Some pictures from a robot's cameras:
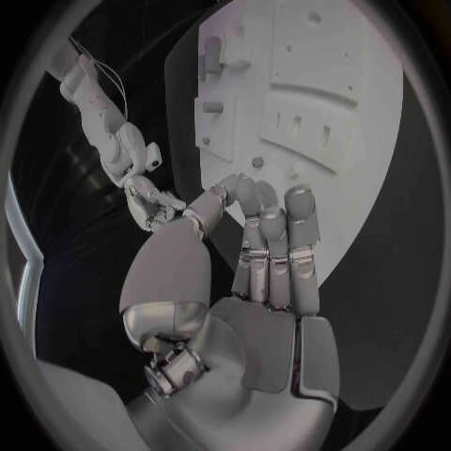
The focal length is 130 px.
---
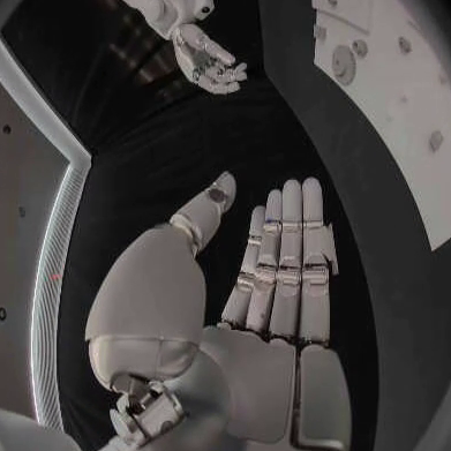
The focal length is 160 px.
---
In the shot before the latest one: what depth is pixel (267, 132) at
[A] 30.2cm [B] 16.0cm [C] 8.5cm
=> B
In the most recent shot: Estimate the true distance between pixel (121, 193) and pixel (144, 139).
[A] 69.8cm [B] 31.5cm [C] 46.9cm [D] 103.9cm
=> C
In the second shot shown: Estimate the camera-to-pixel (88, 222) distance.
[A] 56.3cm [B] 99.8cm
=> B
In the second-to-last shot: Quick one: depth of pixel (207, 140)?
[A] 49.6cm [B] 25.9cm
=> B
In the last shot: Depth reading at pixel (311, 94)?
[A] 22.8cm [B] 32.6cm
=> B
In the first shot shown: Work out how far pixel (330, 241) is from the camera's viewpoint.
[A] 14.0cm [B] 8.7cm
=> A
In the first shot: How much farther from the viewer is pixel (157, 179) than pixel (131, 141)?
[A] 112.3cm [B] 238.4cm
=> A
